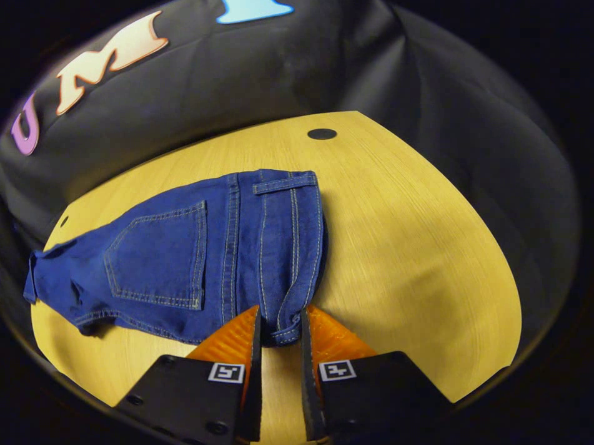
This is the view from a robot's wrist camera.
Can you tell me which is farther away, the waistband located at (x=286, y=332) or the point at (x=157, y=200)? That's the point at (x=157, y=200).
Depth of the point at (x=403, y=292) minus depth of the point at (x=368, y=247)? -38 mm.
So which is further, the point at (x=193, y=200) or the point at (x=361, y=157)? That's the point at (x=361, y=157).
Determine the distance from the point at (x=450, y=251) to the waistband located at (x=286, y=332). Somewhere around 176 mm.
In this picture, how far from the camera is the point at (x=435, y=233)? Its depth is about 178 mm.
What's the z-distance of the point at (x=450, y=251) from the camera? Somewhere near 160 mm.
